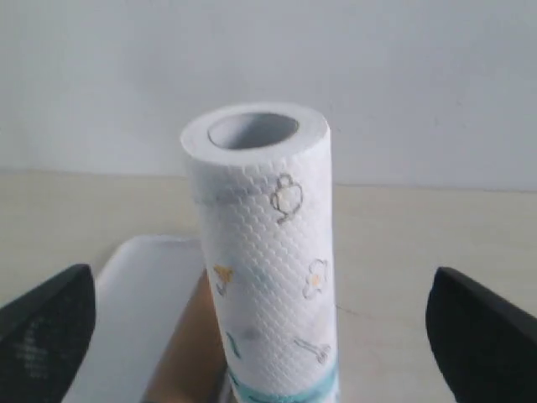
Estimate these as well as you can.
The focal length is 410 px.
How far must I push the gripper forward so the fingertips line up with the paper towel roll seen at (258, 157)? About 0.092 meters
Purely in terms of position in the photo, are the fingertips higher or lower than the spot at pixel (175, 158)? Lower
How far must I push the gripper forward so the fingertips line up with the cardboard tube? About 0.163 meters
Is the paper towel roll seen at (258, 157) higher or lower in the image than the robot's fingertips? Higher
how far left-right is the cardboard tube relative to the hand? 0.063 meters to the left
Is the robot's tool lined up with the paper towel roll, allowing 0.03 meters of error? Yes
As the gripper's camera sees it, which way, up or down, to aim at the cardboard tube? Down
